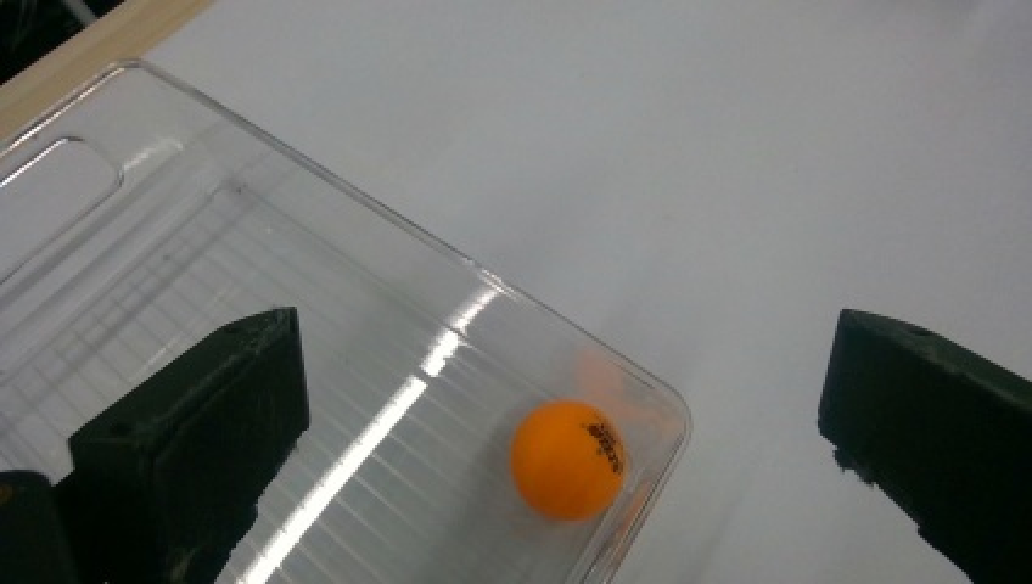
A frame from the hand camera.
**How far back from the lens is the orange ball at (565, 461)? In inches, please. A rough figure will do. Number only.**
7

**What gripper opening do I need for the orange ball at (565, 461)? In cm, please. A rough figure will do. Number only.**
4

